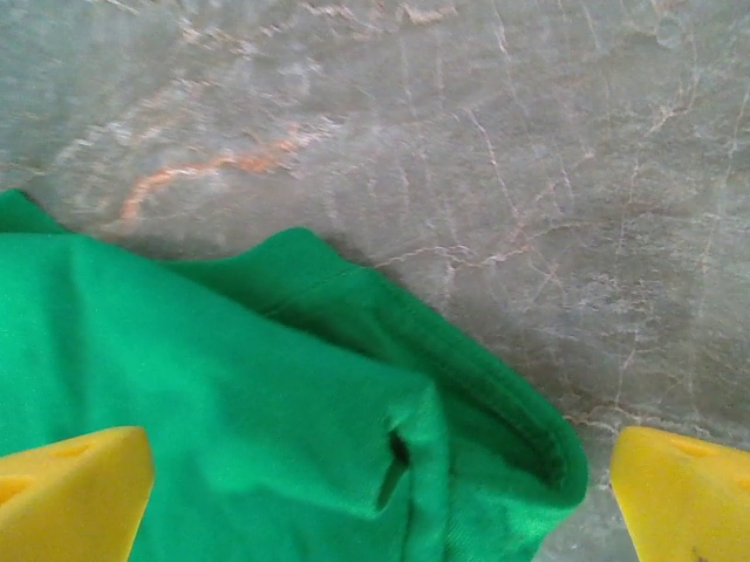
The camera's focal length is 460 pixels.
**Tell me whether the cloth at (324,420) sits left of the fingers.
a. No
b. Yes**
b

